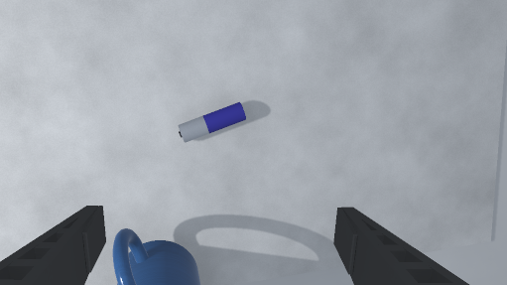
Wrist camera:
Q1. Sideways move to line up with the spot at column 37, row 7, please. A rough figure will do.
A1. 13 centimetres left, more or less.

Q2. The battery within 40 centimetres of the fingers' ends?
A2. Yep

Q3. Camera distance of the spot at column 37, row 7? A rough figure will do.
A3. 30 centimetres.

